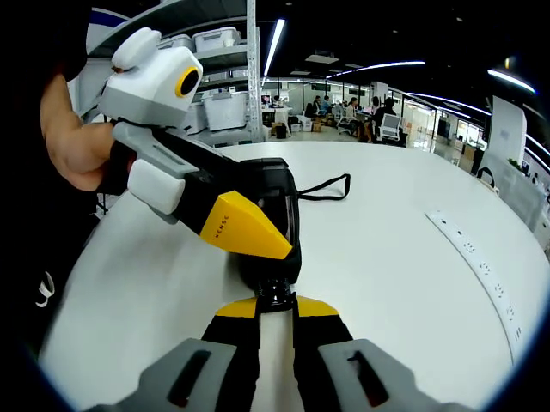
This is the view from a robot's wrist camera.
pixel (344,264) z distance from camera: 6.0in.
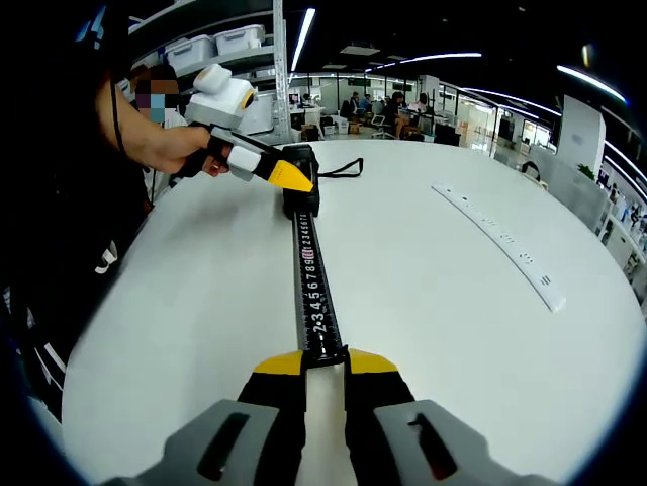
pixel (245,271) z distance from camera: 7.8in.
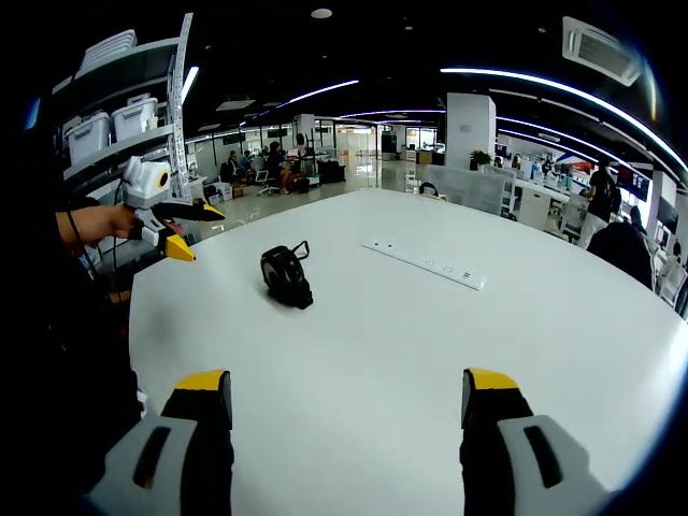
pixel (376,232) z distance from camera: 24.6in.
